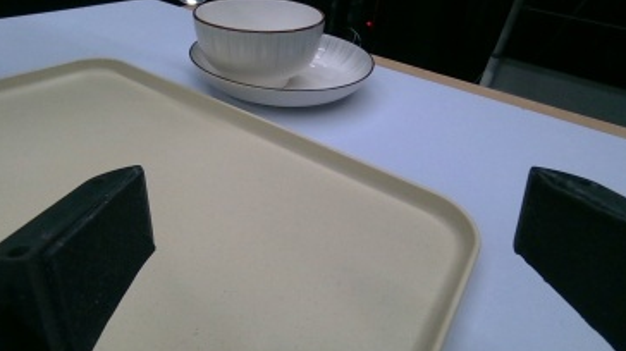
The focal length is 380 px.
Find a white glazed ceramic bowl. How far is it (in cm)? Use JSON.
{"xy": [279, 35], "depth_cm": 28.7}
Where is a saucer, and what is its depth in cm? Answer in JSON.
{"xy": [337, 71], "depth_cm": 39.1}
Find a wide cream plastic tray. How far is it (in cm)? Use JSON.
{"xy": [305, 270], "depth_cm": 19.0}
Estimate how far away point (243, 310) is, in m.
0.169
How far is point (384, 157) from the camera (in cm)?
28.6
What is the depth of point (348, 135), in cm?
30.8
